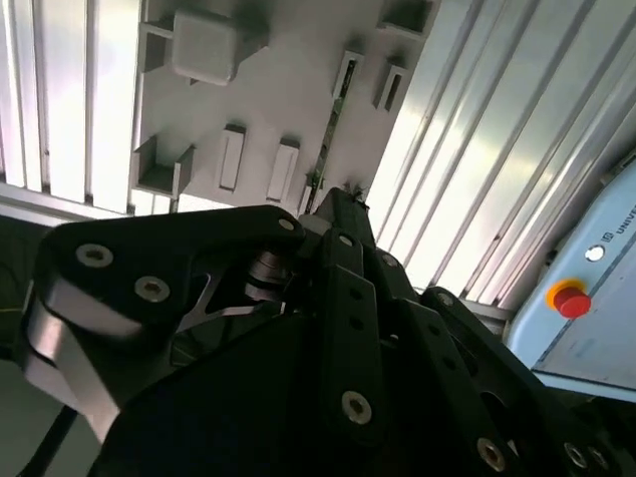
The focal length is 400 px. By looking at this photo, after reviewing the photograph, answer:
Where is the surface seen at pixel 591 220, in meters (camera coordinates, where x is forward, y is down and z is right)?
(0.348, -0.016, 0.242)

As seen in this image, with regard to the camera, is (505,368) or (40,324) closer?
(40,324)

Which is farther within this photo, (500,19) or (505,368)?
(500,19)

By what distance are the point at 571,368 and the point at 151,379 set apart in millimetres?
512

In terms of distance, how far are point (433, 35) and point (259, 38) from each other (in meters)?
0.14

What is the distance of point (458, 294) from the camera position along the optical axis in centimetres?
43.7

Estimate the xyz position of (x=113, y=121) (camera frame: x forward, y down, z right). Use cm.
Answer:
(33.9, -10.1, -17.6)

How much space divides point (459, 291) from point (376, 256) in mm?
341

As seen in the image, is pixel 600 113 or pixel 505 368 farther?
pixel 600 113

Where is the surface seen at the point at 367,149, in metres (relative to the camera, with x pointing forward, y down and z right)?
(0.346, -0.077, 0.043)

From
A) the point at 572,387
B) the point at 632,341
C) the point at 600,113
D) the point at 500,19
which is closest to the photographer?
the point at 500,19

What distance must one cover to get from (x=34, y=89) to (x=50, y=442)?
1.16 m

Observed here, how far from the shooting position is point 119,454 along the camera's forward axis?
5.0cm

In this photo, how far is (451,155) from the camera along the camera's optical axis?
356mm

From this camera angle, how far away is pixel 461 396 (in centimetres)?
7.5

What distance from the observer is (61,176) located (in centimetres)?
36.5

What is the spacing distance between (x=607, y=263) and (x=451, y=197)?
0.514 ft

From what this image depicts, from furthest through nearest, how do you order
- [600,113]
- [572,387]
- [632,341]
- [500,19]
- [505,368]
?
[572,387] → [632,341] → [600,113] → [500,19] → [505,368]

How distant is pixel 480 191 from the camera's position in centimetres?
37.5

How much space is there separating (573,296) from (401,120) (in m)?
0.23

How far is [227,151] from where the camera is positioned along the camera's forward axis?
0.34 metres

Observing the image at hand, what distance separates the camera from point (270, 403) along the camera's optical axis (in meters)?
0.07

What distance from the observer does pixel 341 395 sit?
2.52 inches
